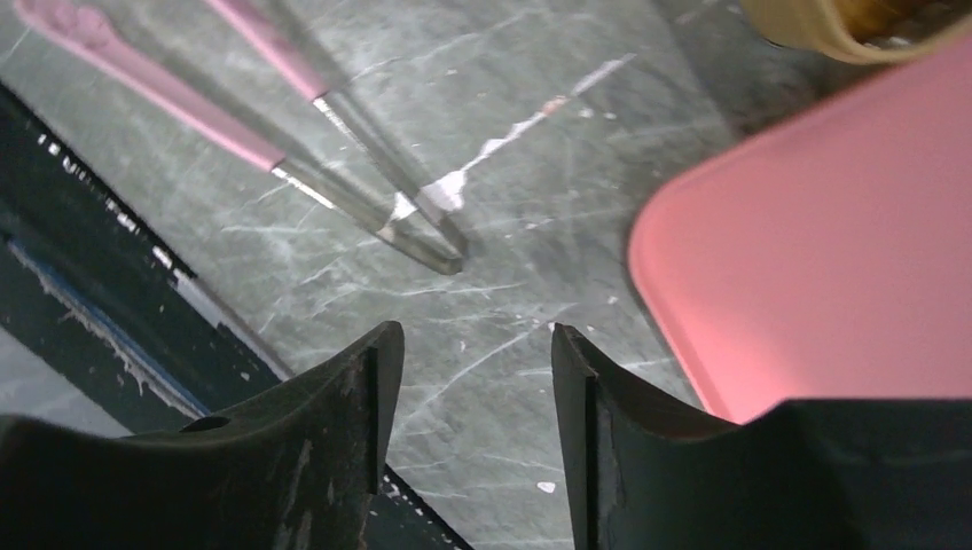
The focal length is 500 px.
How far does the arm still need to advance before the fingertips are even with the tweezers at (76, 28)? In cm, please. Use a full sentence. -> Only counting the approach direction, the tweezers at (76, 28) is forward of the fingertip plane by 11.7 centimeters.
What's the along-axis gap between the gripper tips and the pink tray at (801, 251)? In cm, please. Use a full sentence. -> Along the tool axis, the pink tray at (801, 251) sits beyond the tool tip by 5.2 centimeters.
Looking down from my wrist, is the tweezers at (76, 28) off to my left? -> Yes
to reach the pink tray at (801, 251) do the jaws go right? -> Yes
